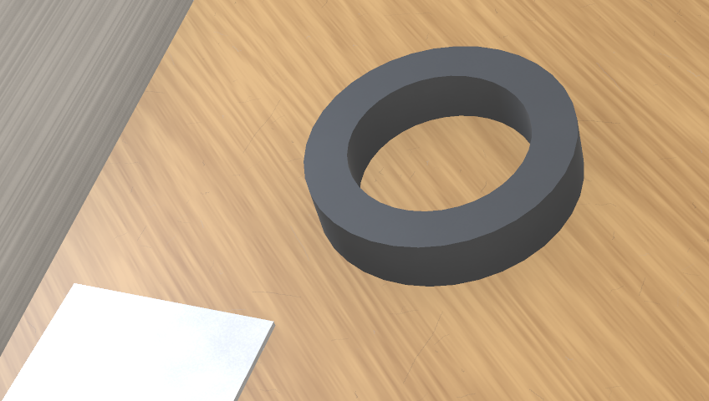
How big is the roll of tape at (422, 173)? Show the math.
True size ≈ 11.0 cm
Edge pixels: (316, 209), (577, 122)
Apparent size = √((577 - 316)² + (209 - 122)²) = 275 px
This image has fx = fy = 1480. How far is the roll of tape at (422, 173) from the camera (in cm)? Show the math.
Distance from the camera = focal length · true size / apparent size = 1480 · 11.0 / 275 = 59.2 cm
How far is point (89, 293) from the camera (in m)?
0.614
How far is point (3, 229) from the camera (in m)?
0.600
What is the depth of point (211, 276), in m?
0.609
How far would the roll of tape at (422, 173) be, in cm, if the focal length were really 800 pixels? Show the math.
Distance from the camera = focal length · true size / apparent size = 800 · 11.0 / 275 = 32.0 cm
